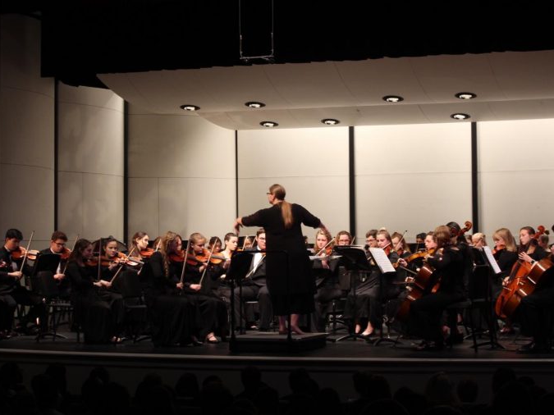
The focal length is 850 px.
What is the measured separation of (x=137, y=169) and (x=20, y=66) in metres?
2.63

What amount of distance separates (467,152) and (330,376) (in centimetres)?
713

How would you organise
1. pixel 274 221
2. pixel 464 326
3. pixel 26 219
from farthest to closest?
pixel 26 219, pixel 464 326, pixel 274 221

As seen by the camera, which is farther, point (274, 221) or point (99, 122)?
point (99, 122)

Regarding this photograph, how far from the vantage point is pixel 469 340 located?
8.38 meters

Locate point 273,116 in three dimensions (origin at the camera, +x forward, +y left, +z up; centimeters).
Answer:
(1219, 5, 131)

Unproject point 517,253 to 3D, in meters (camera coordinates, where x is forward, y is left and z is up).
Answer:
(8.97, -2.57, -0.49)

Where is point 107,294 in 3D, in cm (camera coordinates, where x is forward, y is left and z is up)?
(881, 175, -90)

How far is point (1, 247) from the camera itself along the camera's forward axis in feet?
33.3

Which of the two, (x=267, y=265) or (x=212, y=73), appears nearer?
(x=267, y=265)

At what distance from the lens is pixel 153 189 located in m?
13.4

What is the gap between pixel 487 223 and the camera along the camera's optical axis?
42.3ft

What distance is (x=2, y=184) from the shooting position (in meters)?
11.3

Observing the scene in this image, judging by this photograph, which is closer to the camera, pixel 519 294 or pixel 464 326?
pixel 519 294

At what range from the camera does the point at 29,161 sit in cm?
1163

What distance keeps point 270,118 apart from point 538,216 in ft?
14.1

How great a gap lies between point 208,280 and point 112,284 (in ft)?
3.51

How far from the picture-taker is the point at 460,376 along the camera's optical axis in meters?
6.55

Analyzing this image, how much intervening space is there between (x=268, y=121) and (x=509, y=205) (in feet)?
12.7

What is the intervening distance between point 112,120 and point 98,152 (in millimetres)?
593

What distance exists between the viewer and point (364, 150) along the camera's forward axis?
13.4 meters

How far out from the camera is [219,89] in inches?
418

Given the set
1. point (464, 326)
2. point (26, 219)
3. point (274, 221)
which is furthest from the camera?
point (26, 219)
